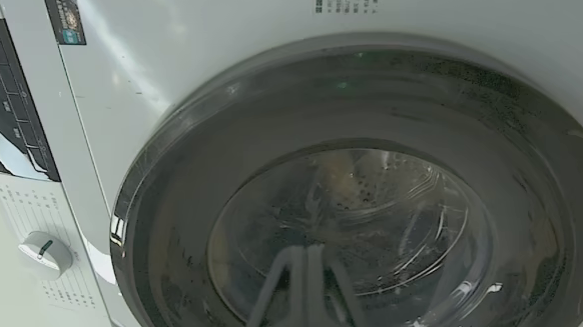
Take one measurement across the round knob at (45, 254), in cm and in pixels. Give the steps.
Actual size ≈ 5.3 cm
Edges: (26, 238), (64, 271)
Size in the image = √((64 − 26)² + (271 − 238)²) = 50 px
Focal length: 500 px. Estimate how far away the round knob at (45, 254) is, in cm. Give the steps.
Distance = focal length × actual size / size in the image = 500 × 5.3 / 50 = 53.0 cm
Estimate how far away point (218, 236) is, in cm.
49.6
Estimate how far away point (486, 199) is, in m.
0.446
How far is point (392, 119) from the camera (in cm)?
38.3
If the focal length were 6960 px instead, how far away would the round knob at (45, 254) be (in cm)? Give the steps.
Distance = focal length × actual size / size in the image = 6960 × 5.3 / 50 = 737.8 cm
